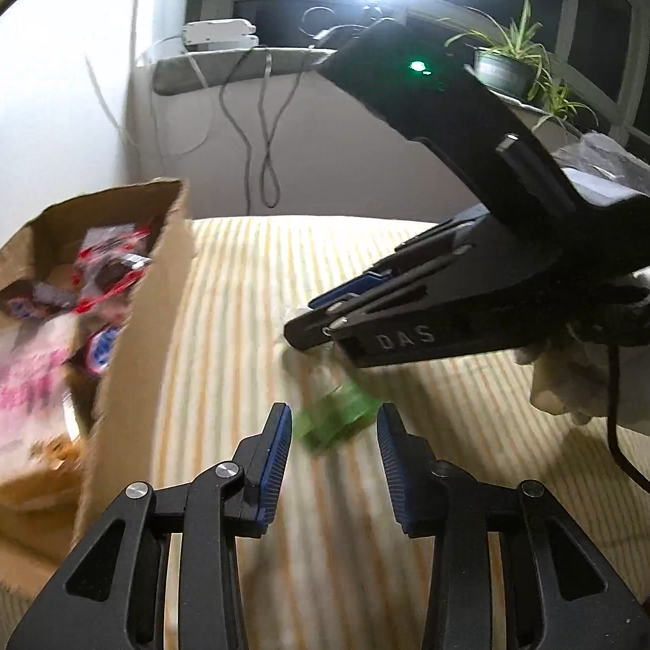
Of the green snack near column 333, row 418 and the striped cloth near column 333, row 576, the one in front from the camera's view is the striped cloth.
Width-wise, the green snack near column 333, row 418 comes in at 25 mm.
